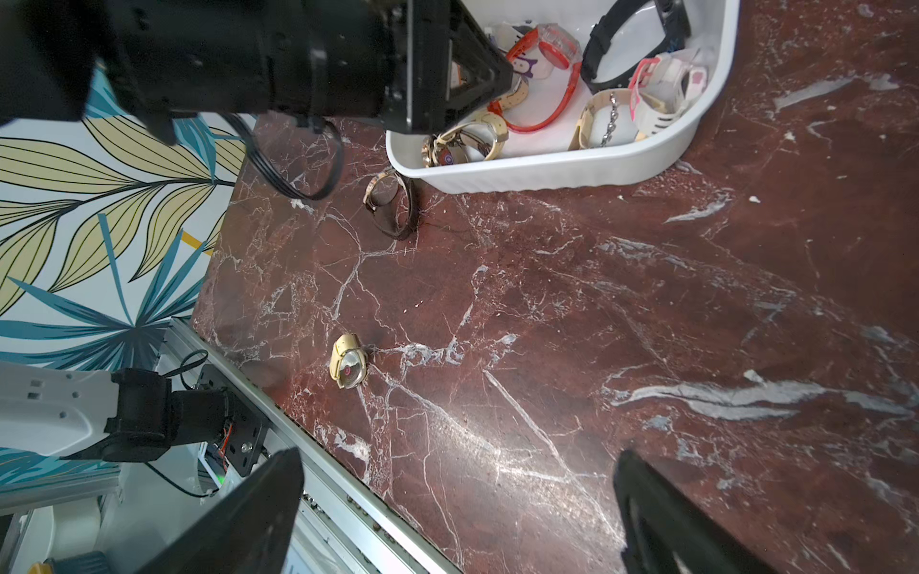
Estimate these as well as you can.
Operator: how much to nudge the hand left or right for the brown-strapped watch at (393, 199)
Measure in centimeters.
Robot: 7.0 centimetres left.
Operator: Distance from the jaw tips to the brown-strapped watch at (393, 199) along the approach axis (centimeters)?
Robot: 30.9 centimetres.
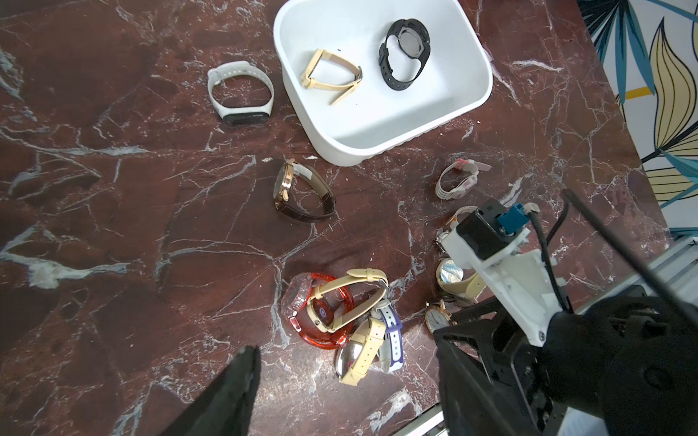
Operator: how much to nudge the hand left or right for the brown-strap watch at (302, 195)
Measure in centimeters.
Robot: 5.2 centimetres left.
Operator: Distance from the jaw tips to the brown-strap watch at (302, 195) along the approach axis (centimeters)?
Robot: 19.4 centimetres.
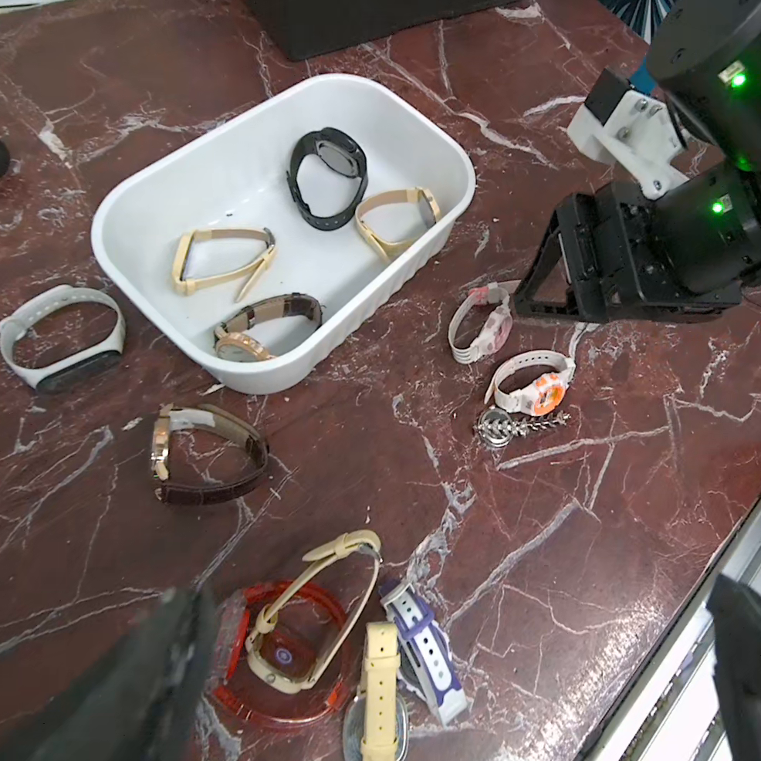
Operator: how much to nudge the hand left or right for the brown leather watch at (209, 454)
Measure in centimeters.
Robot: 15.8 centimetres left.
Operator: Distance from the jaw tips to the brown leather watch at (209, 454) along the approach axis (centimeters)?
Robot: 19.2 centimetres.
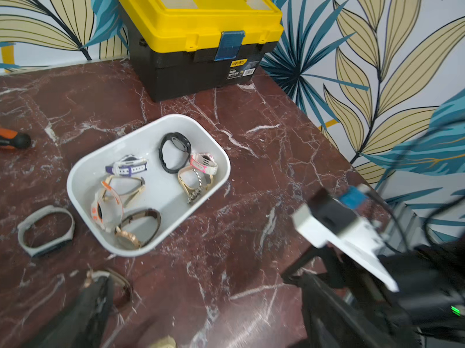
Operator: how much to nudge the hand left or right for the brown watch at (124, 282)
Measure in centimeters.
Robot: 11.6 centimetres left.
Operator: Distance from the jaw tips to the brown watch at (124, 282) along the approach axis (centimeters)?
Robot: 12.2 centimetres.
